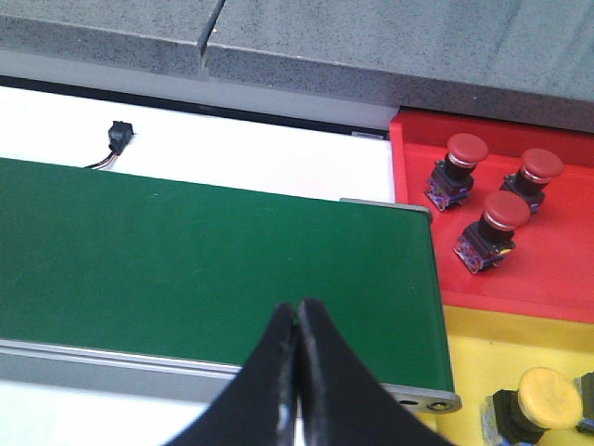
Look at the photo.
Quick check: is the red tray at (x=545, y=278) more than 72 cm away from the fingertips on the gripper, as the crow flies? Yes or no?
=> No
Determine whether a 15 cm forward translation of the gripper leaves the fingertips short of the point level with the red button at (x=541, y=163). Yes or no?
=> Yes
To come in line with the gripper, should the red button at (x=541, y=163) be moved right or left in this photo?
=> Left
